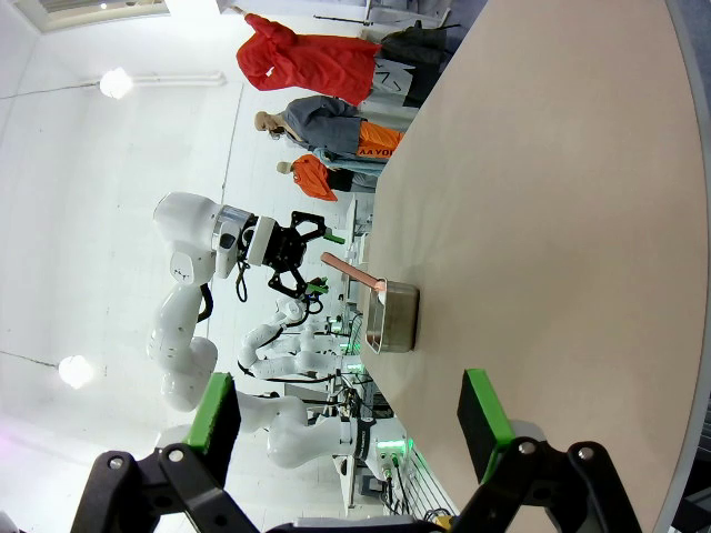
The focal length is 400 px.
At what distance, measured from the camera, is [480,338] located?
39.2 cm

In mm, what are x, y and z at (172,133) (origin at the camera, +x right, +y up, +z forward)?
(-2238, 1701, 4363)

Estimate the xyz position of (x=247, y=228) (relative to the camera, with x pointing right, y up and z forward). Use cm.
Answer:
(-18.3, 7.6, 65.4)

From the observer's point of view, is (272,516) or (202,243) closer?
(202,243)

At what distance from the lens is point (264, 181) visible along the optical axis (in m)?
4.825

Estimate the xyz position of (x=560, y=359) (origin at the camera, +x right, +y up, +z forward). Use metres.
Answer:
(0.141, -0.059, 0.251)

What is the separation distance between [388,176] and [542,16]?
0.808 meters

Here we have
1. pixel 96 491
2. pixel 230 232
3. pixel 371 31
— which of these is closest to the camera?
pixel 96 491

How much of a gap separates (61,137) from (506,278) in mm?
5219

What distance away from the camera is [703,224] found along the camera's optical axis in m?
0.137

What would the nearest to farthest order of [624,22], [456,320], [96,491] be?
[96,491], [624,22], [456,320]

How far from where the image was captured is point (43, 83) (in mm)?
3471

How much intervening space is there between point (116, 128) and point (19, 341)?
2.801 meters

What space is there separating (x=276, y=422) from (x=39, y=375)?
441.7 cm

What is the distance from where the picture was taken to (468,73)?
1.611 feet

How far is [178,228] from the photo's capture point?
2.186ft

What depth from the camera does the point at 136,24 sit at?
3.220 metres

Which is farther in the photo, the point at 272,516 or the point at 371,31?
the point at 272,516

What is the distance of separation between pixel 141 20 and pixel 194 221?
13.382 feet

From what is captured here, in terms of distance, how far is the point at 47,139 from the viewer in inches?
141.91

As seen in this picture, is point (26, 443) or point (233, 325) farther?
point (233, 325)

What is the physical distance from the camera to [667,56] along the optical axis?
0.495 feet

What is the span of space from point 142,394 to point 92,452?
988 mm
